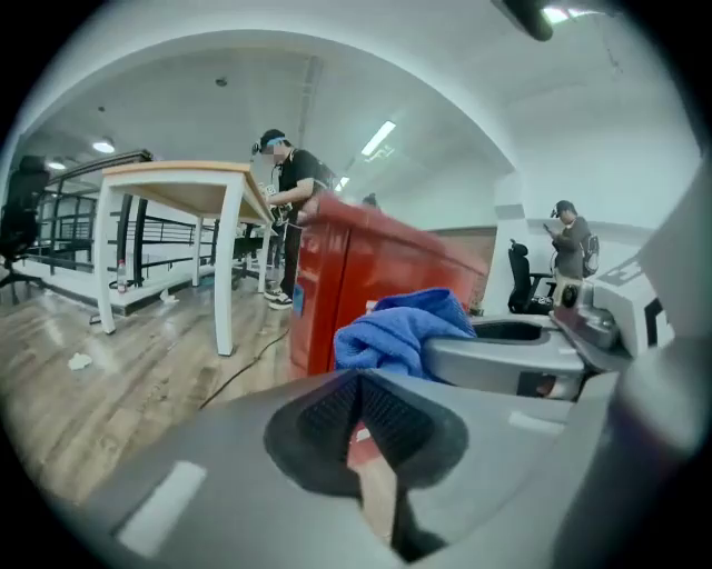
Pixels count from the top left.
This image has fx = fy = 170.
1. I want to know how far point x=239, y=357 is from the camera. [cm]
The depth is 58.8 centimeters.
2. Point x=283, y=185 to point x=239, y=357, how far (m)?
They're about 1.278 meters apart.
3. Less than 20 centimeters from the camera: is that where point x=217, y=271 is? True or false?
false
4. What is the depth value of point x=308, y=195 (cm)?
Roughly 112.5 centimeters from the viewpoint.
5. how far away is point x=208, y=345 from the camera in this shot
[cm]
About 58.9 centimeters.
